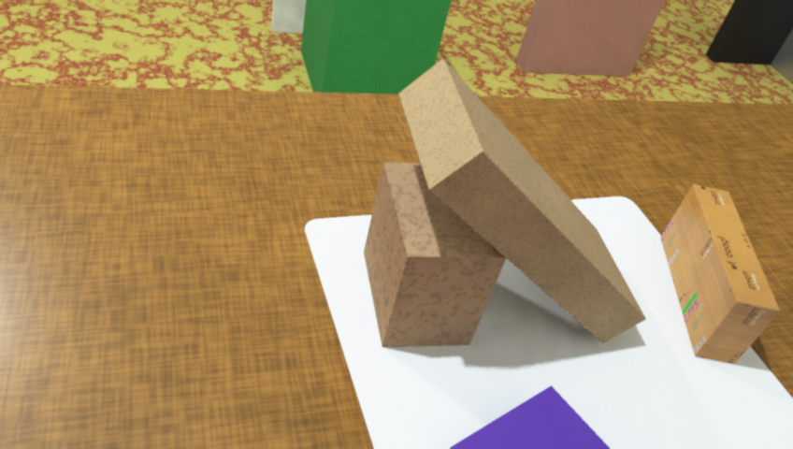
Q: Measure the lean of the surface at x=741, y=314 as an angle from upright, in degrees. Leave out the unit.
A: 0
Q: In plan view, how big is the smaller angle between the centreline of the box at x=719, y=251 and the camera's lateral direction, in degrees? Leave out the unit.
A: 85
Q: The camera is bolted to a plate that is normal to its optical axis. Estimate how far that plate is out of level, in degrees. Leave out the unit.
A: 49
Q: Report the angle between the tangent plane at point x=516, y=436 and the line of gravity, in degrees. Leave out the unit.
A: 90
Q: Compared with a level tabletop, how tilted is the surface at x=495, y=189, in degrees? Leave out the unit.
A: 90
